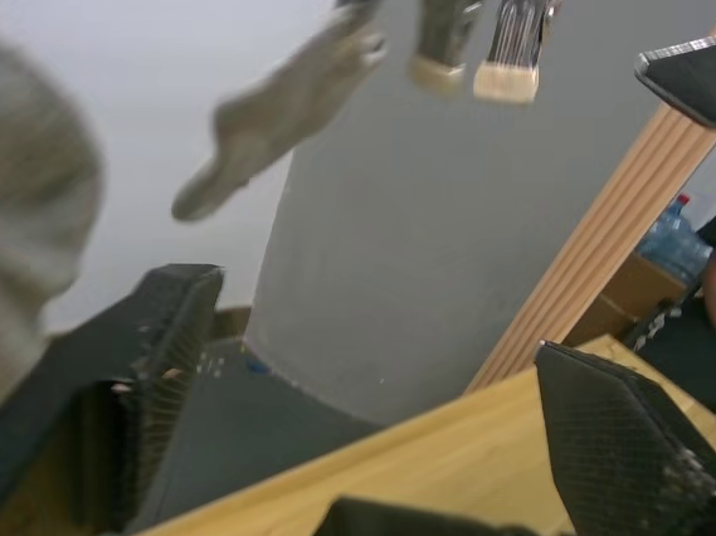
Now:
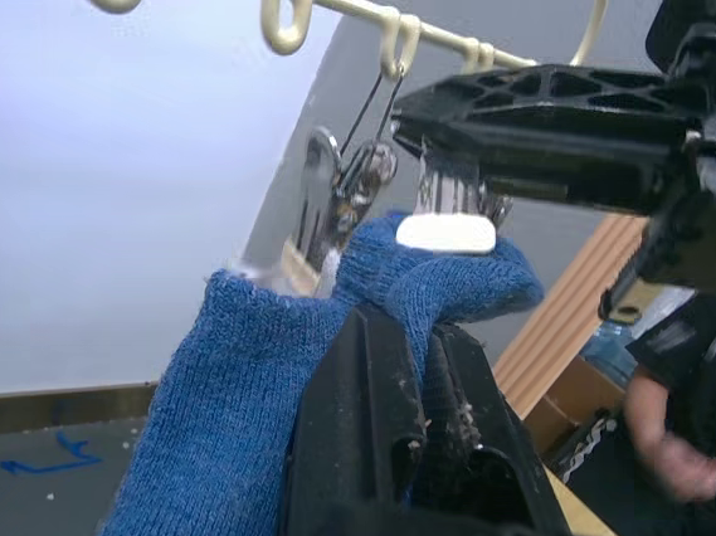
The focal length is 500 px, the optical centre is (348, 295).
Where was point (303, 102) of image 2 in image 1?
out of view
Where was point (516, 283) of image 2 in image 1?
moved
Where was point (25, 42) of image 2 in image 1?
out of view
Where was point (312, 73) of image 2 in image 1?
out of view
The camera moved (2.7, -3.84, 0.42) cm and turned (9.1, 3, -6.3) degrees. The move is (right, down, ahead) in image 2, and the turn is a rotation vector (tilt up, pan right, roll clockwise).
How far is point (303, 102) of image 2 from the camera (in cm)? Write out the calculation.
In image 1: out of view, so can't triangulate
Depth ≈ 94.9 cm
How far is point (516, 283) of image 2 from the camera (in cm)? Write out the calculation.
In image 1: it moved, so can't triangulate
Depth ≈ 10.2 cm
